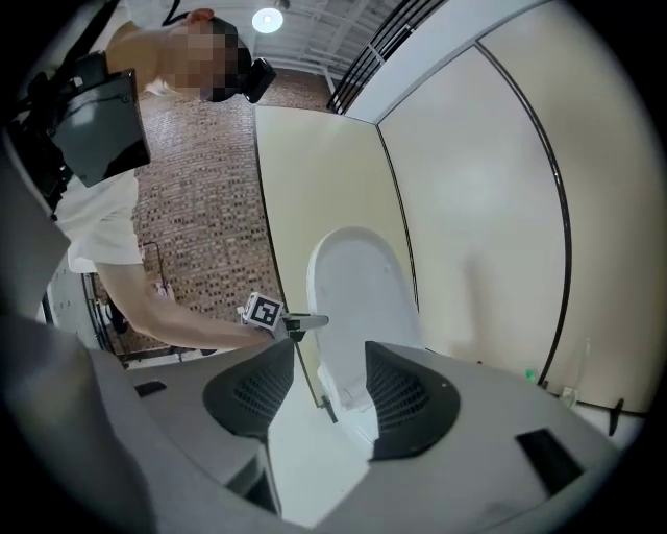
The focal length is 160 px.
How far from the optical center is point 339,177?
2.636ft

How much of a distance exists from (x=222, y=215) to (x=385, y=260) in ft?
6.93

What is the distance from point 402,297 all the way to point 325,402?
0.78 meters

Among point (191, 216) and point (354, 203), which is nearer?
point (354, 203)

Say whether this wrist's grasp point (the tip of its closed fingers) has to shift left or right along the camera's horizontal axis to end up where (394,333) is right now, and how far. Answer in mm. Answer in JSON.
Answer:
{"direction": "right", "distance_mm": 248}

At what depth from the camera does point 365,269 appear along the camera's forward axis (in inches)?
20.32

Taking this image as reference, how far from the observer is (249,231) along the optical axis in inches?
76.48

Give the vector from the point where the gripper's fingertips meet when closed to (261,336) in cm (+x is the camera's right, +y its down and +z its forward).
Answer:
(-13.8, 10.4, 20.2)

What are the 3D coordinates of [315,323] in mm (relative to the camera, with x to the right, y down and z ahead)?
(-30, 140, 355)

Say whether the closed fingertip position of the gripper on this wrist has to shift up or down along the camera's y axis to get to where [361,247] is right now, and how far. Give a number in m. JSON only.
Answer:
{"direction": "up", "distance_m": 0.107}

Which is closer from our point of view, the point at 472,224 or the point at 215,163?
the point at 472,224

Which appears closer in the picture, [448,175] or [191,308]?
[448,175]

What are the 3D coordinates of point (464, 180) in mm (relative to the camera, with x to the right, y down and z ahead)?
(672, -410, 580)

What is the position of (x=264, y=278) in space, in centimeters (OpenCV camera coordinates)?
(-85.5, 20.1, 201.7)

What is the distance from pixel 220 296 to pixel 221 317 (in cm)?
28.0

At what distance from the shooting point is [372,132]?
91.6cm

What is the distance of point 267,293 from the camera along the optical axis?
6.657 feet

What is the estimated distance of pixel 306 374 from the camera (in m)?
0.73

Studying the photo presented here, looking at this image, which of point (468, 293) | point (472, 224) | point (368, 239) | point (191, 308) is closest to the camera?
point (368, 239)

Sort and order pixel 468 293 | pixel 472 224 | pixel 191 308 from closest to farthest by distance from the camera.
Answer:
pixel 472 224
pixel 468 293
pixel 191 308

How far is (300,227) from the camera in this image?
72.0cm

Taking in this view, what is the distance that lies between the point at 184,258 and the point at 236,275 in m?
0.72

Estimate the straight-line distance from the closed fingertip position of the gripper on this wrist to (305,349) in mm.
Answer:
729

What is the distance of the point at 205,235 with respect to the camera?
170.9cm

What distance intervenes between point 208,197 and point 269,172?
1737mm

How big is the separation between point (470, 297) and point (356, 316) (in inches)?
28.05

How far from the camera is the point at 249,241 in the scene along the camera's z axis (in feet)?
6.37
